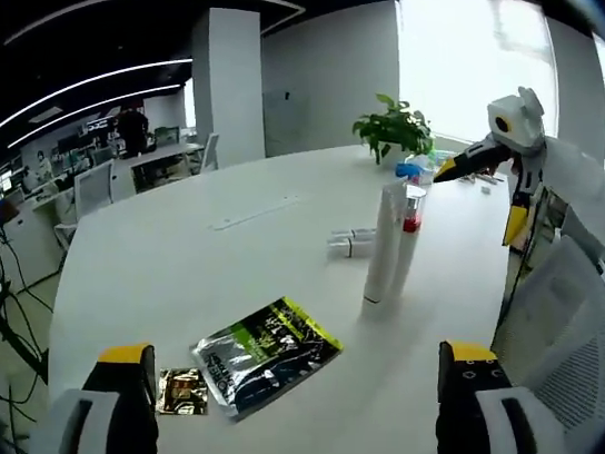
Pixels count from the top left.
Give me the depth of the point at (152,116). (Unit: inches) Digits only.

180.2

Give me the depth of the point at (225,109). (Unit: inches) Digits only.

101.2

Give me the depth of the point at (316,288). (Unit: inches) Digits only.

14.1

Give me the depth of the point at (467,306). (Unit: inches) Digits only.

11.7

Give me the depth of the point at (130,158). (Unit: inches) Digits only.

88.5

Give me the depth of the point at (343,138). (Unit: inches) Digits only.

114.5

